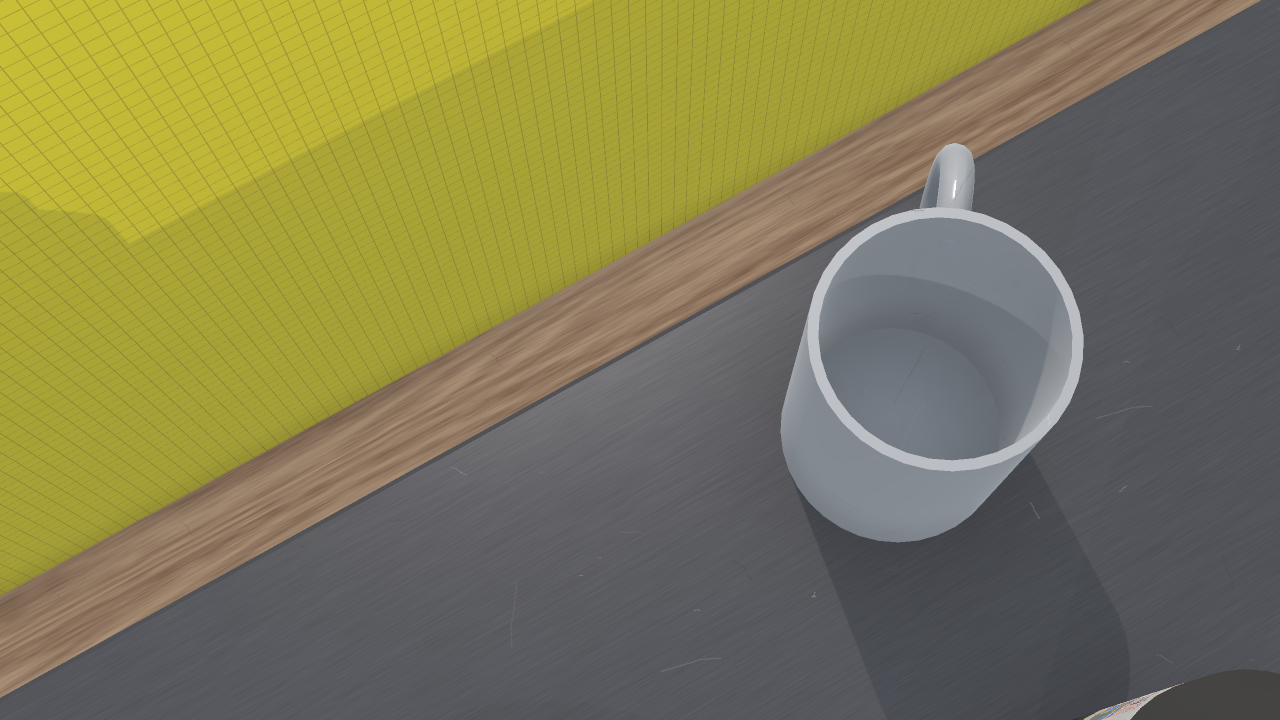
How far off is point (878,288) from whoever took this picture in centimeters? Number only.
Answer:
53.4
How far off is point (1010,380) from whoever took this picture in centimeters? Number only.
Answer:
54.5
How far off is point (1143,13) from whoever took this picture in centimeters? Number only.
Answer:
146.4
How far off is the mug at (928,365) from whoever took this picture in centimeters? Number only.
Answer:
57.6
